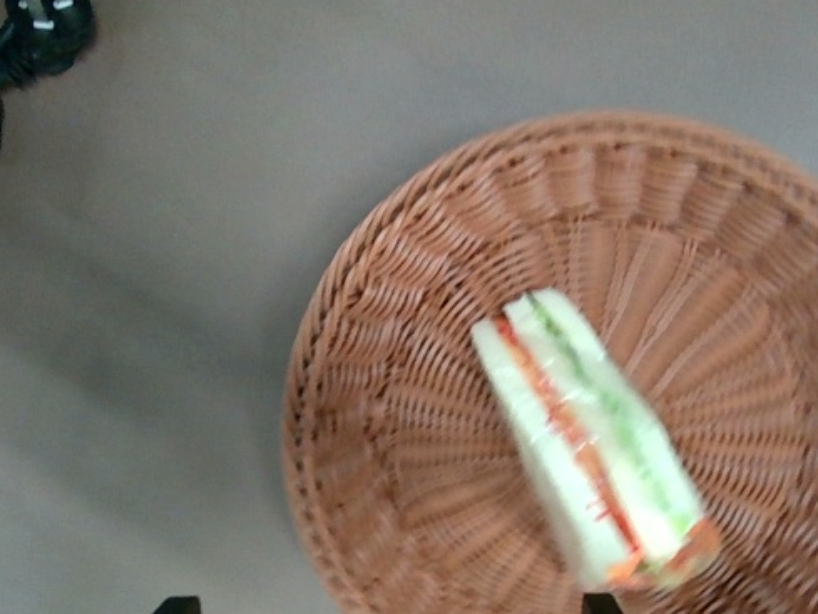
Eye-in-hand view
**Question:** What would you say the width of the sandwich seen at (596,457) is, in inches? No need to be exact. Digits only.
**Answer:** 2

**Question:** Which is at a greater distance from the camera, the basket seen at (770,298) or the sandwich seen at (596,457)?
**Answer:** basket

